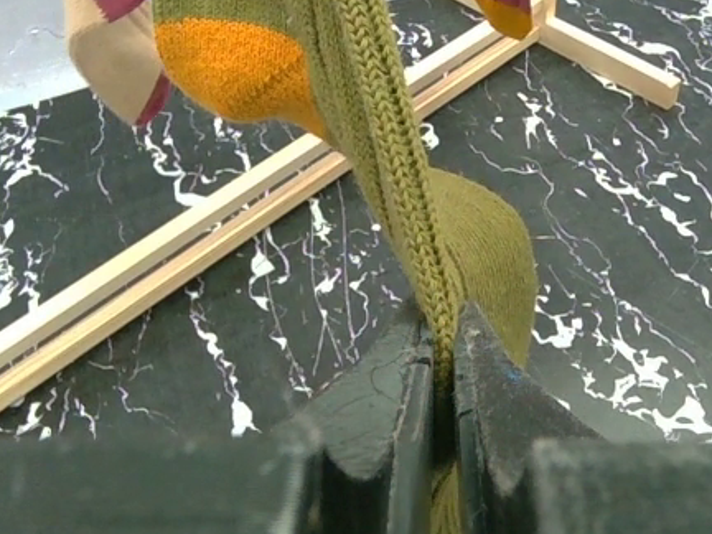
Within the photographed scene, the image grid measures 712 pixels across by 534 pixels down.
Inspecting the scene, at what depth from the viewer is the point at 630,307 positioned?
419 millimetres

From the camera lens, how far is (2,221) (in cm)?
54.4

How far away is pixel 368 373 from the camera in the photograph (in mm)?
102

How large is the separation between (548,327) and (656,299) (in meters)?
0.07

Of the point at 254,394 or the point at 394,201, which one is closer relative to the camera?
the point at 394,201

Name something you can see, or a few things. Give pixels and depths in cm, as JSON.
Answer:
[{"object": "olive sock", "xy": [337, 25], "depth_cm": 12.9}]

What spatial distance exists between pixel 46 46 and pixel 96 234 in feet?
0.67

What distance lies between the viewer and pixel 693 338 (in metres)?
0.40

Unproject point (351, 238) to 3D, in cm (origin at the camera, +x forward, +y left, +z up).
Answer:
(48.6, 0.1, 2.0)

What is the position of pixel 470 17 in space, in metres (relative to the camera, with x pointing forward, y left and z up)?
(0.623, -0.104, 0.225)

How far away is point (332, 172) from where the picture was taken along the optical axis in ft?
1.67

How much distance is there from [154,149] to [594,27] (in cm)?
38.0

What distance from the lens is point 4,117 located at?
24.35 inches

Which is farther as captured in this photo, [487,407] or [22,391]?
[22,391]

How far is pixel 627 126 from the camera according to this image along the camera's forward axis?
1.682 ft

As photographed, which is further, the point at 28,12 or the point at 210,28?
the point at 28,12

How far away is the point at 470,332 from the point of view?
0.389 feet

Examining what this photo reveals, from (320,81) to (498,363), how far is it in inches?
2.89
